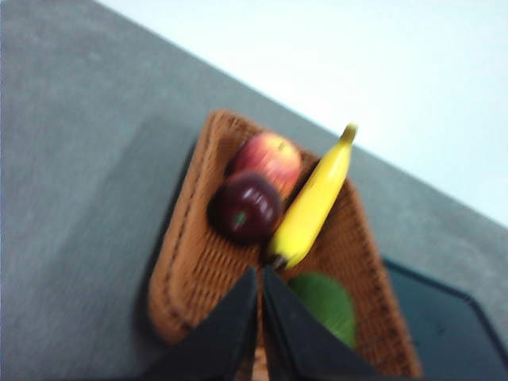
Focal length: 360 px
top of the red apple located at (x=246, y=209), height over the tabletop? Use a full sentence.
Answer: Measured up from the tabletop, the highest point of the red apple located at (x=246, y=209) is at 6.7cm.
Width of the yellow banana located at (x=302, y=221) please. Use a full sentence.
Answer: The span of the yellow banana located at (x=302, y=221) from edge to edge is 3.6cm.
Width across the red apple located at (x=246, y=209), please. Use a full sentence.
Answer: Measured across, the red apple located at (x=246, y=209) comes to 6.0cm.
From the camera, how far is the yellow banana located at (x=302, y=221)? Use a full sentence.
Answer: Along the camera's viewing axis, the yellow banana located at (x=302, y=221) is 33.9cm out.
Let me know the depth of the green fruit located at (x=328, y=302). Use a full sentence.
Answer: Seen from the camera, the green fruit located at (x=328, y=302) lies at a depth of 25.9cm.
